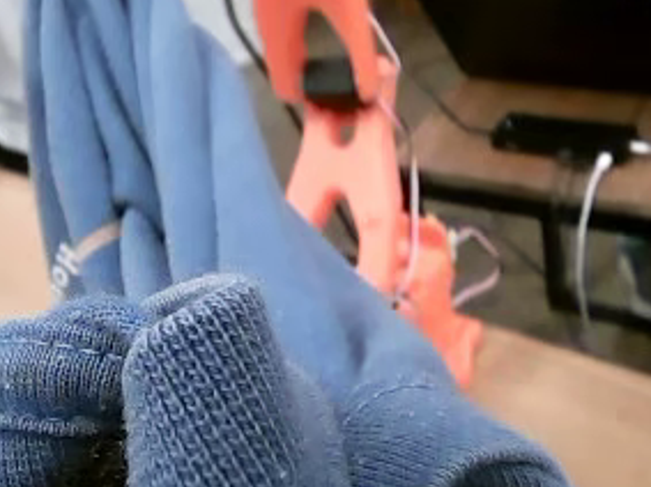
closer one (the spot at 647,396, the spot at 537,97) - the spot at 647,396
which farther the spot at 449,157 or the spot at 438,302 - the spot at 449,157
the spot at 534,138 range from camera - 802 mm
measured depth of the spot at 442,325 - 508 mm
